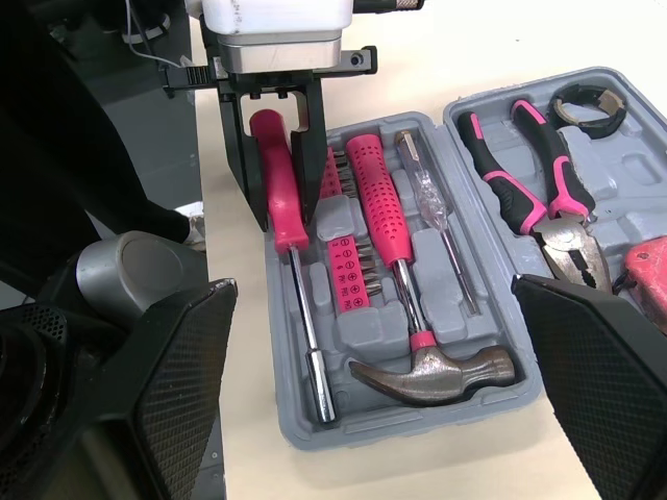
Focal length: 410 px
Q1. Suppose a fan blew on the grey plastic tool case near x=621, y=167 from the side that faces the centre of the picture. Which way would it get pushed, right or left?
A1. right

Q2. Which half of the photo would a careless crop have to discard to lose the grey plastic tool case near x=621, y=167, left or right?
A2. right

